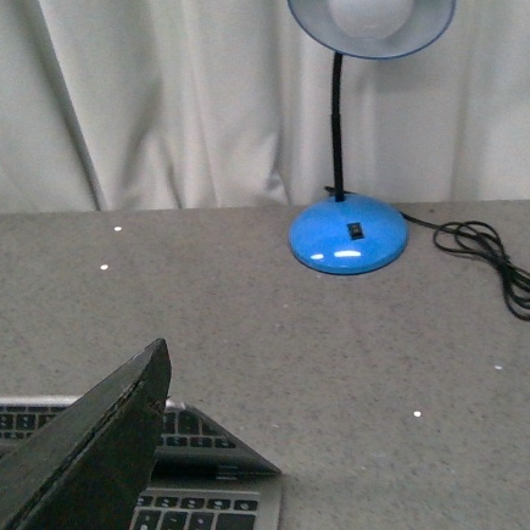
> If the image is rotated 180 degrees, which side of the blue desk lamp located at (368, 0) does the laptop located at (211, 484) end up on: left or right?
Right.
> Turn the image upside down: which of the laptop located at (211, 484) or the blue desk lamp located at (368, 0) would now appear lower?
The blue desk lamp.
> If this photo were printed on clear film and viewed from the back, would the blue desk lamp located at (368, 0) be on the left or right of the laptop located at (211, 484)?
Left.
